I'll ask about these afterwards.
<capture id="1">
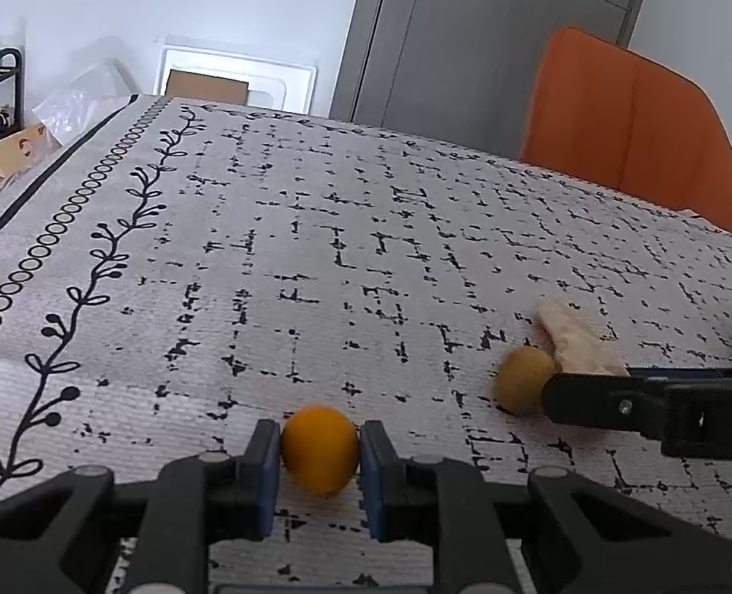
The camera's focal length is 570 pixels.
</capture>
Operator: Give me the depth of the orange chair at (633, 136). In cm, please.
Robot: 77cm
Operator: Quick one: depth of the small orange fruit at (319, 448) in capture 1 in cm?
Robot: 13cm
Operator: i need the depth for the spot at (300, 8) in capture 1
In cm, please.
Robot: 141cm
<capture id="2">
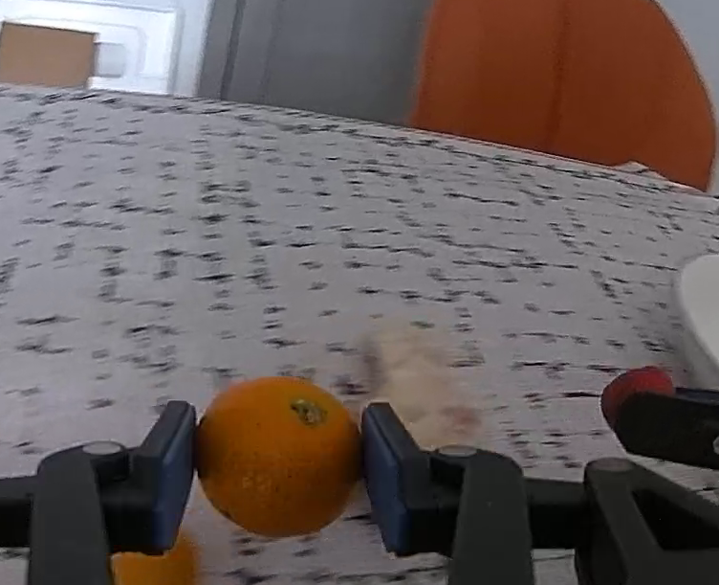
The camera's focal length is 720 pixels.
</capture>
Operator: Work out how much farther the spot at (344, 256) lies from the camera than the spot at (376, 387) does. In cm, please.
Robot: 8cm
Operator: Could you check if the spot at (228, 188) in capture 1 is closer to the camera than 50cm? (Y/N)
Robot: Y
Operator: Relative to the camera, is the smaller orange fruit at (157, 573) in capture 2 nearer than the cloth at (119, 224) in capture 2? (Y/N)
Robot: Y
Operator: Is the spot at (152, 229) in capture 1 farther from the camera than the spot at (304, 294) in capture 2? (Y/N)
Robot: N
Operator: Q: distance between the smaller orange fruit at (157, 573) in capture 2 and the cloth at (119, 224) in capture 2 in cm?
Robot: 19cm
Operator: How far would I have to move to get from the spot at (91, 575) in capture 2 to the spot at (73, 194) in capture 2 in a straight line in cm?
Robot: 28cm
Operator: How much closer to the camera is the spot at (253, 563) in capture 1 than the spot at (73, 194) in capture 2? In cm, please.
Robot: 19cm
